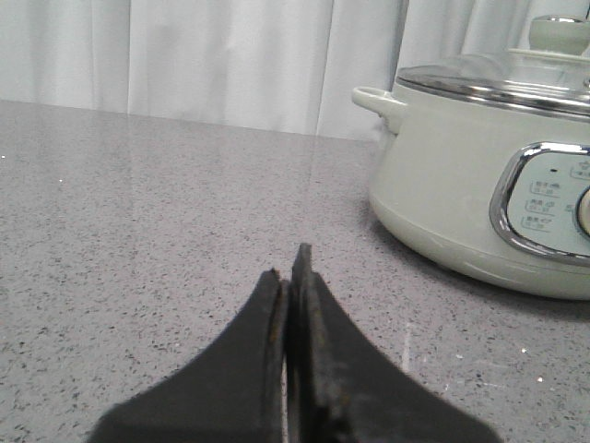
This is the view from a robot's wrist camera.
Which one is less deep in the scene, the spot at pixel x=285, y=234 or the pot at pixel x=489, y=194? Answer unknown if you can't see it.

the pot at pixel x=489, y=194

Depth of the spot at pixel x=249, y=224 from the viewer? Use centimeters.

39.7cm

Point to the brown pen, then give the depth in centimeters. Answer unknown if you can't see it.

unknown

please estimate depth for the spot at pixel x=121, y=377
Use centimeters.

21.5cm

